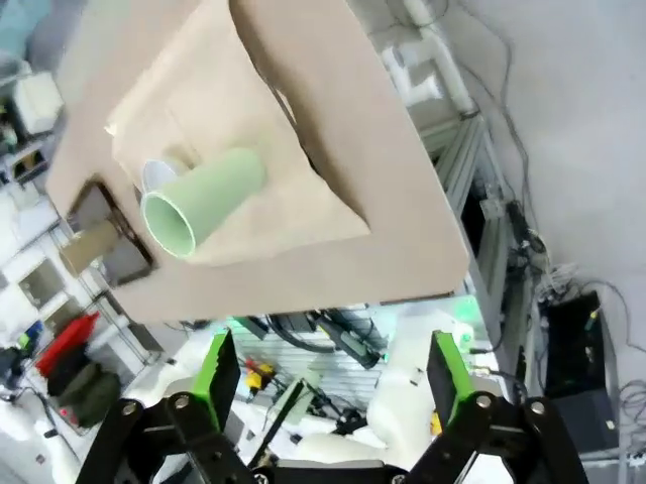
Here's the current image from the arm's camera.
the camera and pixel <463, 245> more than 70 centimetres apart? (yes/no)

no

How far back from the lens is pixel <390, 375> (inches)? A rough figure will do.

24 inches from the camera.

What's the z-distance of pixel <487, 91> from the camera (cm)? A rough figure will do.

About 105 centimetres.

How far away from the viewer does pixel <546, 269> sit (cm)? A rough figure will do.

125 centimetres, roughly.

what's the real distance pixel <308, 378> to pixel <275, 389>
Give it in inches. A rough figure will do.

My estimate is 8 inches.

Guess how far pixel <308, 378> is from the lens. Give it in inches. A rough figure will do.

It's 41 inches away.

